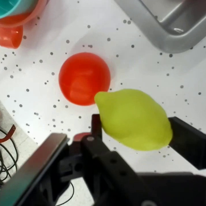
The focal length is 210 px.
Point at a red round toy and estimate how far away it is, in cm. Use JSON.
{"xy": [84, 79], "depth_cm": 17.2}
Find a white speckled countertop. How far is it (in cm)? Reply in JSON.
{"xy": [205, 94], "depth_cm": 20.8}
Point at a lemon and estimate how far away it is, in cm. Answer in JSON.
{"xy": [133, 118], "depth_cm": 14.2}
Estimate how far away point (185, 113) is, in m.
0.216
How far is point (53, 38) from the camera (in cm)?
19.5
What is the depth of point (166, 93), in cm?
20.9
